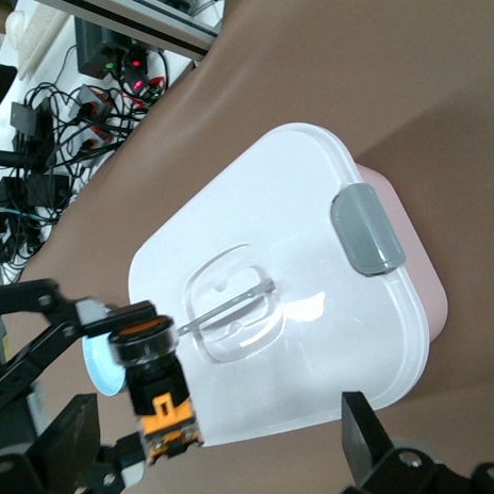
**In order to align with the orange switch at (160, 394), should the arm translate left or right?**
left

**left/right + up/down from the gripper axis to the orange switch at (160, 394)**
left by 3.5 cm and down by 2.4 cm

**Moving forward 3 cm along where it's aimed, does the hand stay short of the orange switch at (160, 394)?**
yes

